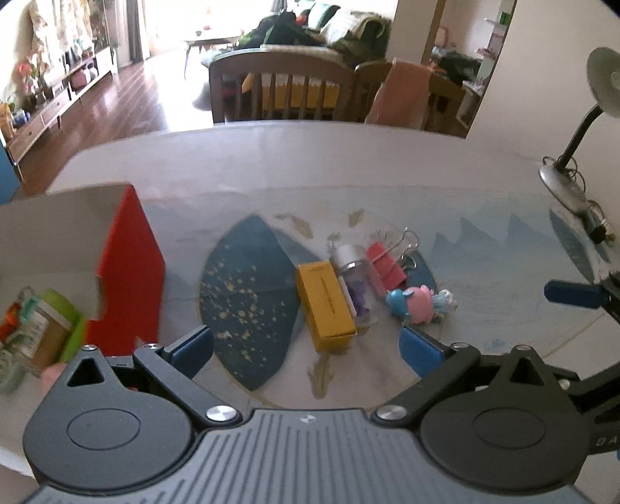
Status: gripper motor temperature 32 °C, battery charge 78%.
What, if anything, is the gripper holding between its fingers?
Nothing

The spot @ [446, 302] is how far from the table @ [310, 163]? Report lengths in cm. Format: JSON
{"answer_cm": 26.4}

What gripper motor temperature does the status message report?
32 °C

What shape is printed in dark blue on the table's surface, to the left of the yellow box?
A large leaf

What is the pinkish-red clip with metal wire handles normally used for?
Holding papers together

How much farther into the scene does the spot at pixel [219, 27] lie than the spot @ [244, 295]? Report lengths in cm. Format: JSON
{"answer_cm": 214.4}

